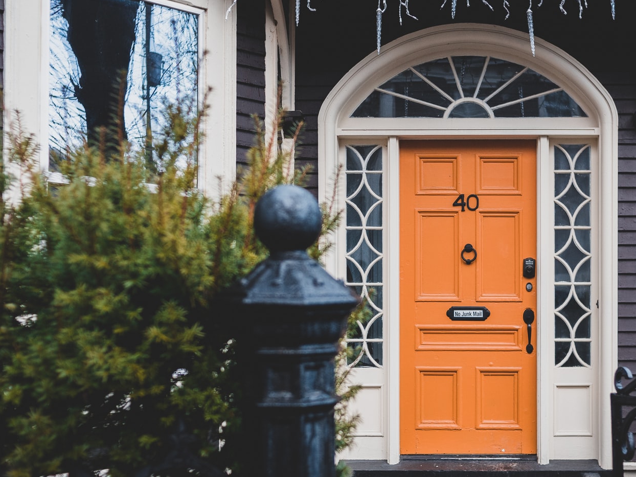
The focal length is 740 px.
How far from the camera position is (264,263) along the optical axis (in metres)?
1.50

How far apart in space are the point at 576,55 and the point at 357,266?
222cm

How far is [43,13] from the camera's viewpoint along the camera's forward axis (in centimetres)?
395

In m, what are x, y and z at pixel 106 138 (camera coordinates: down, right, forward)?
(-0.57, -1.20, 4.27)

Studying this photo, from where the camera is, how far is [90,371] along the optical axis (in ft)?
5.39

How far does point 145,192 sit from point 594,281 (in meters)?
4.35

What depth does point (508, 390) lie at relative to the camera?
17.7 ft

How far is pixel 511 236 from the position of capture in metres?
5.42

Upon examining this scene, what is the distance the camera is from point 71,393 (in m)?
1.63

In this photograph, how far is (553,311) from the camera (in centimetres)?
536

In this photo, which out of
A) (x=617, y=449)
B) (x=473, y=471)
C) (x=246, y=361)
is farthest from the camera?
(x=473, y=471)

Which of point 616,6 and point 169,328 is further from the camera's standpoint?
point 616,6

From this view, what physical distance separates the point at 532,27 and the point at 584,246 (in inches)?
64.2

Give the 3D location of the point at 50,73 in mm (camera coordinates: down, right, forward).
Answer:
(-878, -1419, 4013)

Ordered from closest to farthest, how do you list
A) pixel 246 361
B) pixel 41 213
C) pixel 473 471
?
pixel 246 361
pixel 41 213
pixel 473 471

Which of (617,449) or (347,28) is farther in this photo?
(347,28)

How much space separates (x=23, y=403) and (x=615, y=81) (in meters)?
4.78

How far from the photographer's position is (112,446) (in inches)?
68.5

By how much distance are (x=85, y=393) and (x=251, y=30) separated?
354 cm

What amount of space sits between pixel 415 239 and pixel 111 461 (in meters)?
3.94

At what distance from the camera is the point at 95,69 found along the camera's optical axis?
13.7 feet

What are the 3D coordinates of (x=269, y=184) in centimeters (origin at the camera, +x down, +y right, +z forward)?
(-15, -13, 201)

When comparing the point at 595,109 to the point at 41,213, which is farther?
the point at 595,109
